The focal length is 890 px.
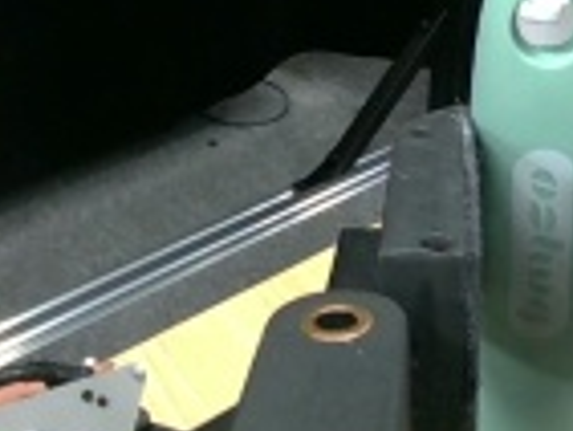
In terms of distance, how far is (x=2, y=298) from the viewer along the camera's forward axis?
1.535 meters

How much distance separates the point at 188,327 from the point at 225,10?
107.5 centimetres

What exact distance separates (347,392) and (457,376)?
0.019 m

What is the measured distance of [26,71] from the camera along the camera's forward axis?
1.467m

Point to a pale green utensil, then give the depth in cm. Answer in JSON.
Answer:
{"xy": [542, 205], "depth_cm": 10.1}

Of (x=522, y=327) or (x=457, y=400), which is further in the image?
(x=522, y=327)

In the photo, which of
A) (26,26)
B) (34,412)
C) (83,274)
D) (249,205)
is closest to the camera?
(34,412)

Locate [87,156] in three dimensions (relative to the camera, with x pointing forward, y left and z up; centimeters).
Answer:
(180.0, 36.9, 11.8)

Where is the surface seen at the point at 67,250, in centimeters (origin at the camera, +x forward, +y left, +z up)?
(161.2, 35.8, -5.3)

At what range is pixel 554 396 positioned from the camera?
0.123 metres

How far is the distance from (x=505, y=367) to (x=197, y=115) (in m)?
1.797

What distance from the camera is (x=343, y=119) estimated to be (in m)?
1.872

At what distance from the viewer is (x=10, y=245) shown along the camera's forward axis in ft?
5.330

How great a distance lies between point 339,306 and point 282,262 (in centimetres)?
150.5

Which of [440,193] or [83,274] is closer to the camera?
[440,193]

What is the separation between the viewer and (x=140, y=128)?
65.36 inches

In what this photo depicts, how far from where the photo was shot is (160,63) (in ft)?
5.250

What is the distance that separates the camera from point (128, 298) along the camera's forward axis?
60.54 inches
